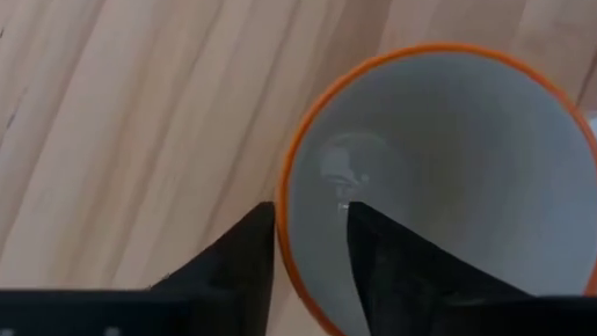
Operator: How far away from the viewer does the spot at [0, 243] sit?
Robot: 18.2 cm.
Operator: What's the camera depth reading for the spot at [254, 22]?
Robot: 19.4 cm.
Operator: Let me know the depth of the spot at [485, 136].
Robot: 11.9 cm.
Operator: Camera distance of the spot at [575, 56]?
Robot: 21.2 cm.
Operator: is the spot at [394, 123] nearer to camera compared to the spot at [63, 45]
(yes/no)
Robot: Yes.
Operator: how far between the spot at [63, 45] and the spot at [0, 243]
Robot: 10.5 cm.
